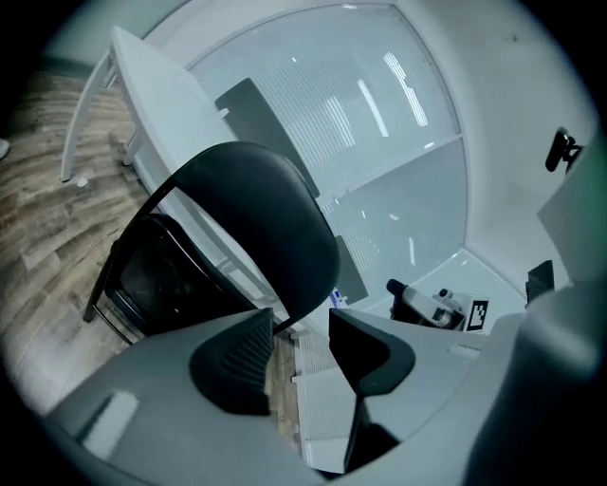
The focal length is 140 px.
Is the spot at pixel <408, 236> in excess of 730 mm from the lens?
Yes
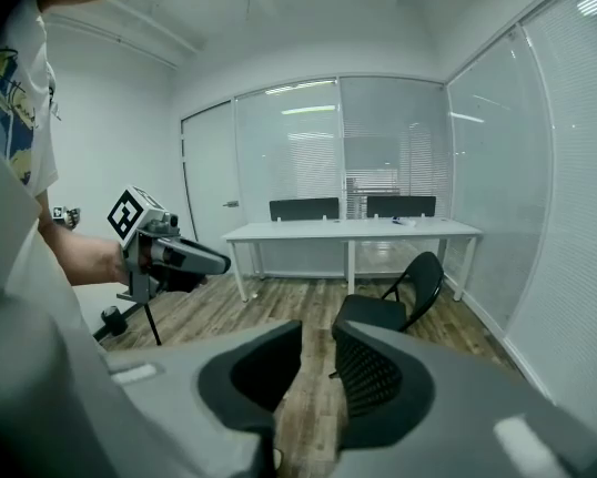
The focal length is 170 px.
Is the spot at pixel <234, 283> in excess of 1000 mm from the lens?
Yes
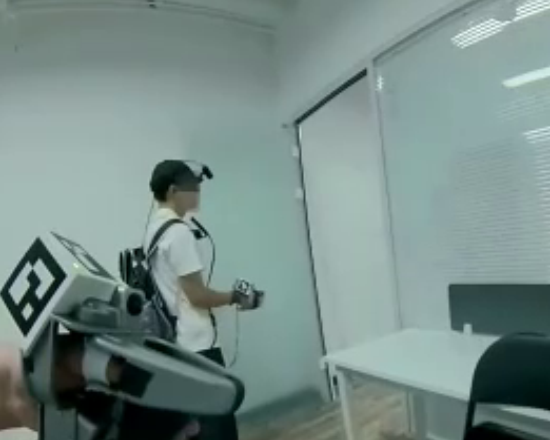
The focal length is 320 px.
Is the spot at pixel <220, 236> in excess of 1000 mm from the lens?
Yes
